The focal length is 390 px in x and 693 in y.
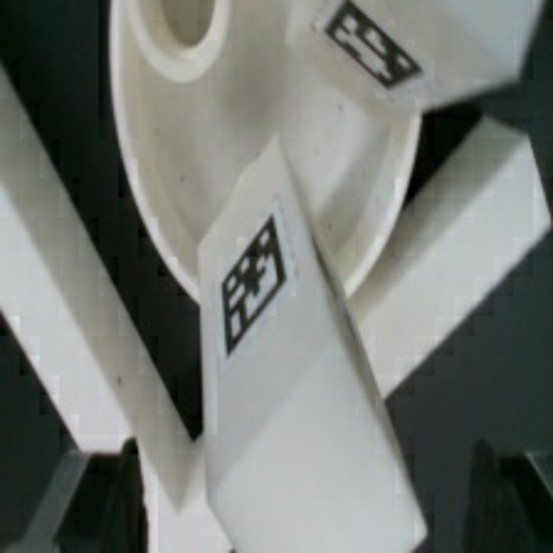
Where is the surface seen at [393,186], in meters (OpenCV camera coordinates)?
(0.039, -0.016, 0.133)

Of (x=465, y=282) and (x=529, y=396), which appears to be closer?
(x=465, y=282)

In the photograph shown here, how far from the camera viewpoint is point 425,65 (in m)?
0.083

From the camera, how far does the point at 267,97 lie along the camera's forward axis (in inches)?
5.75

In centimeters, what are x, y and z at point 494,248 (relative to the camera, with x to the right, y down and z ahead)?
(7.5, -0.5, 13.6)

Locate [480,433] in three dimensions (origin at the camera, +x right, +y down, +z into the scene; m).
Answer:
(0.095, 0.043, 0.187)

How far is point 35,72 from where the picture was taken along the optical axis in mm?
151

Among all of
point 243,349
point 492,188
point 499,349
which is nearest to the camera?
point 243,349

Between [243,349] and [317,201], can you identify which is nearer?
[243,349]

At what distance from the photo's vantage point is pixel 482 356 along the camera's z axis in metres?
0.179

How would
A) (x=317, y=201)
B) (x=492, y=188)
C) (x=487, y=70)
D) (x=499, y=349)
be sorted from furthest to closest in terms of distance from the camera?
1. (x=499, y=349)
2. (x=317, y=201)
3. (x=492, y=188)
4. (x=487, y=70)

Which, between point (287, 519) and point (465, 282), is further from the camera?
point (465, 282)

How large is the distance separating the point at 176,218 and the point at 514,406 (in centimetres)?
16.1

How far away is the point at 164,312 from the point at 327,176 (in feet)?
0.257

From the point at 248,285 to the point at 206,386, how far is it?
18 mm

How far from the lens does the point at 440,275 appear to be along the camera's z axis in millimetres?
138

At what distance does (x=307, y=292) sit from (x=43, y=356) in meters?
0.107

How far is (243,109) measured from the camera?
14.7 cm

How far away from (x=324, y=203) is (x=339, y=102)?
0.88 inches

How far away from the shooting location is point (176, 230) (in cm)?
14.3

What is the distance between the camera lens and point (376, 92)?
10.9cm

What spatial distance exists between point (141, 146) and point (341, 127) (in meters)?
0.073

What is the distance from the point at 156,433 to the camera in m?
0.162
